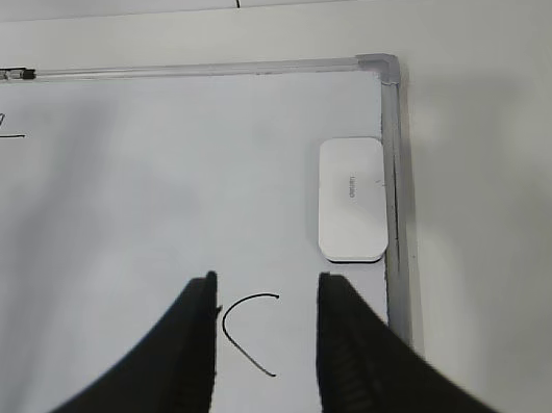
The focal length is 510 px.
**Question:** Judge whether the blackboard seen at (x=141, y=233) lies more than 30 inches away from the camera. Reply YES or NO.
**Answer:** NO

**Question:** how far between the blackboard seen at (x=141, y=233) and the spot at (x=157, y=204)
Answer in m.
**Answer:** 0.036

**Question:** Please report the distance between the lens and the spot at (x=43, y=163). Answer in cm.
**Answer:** 58.3

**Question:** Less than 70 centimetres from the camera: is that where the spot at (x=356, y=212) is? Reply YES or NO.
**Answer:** YES

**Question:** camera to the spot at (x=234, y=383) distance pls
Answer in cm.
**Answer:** 43.1

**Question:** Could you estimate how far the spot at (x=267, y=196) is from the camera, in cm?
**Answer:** 52.1

